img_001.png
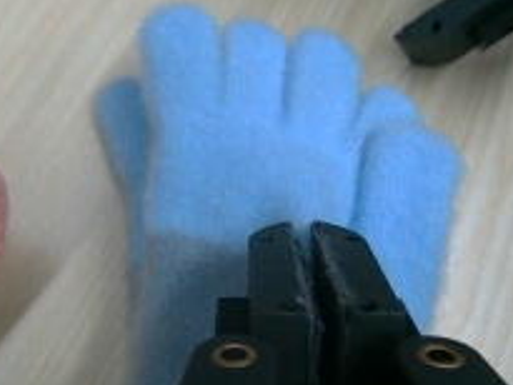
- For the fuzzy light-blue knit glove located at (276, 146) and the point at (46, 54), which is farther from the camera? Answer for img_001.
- the point at (46, 54)
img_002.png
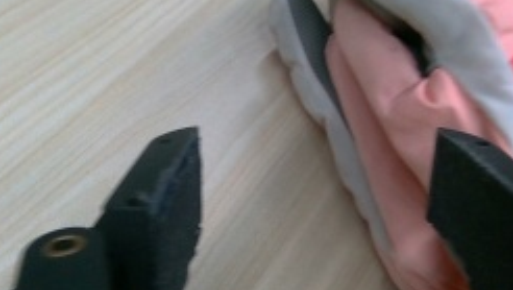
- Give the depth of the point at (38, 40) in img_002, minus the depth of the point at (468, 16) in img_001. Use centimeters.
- 5.0cm
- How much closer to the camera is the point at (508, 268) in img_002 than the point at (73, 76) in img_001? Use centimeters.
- 8.2cm
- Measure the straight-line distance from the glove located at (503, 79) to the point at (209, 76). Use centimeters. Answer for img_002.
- 13.1cm
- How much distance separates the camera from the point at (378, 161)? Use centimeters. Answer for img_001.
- 13.5cm
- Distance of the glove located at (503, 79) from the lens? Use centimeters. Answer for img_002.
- 11.4cm
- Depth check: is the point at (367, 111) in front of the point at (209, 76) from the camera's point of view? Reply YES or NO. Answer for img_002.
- YES
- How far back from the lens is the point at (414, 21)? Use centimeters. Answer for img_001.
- 17.1cm
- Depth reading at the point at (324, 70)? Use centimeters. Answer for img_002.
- 18.9cm
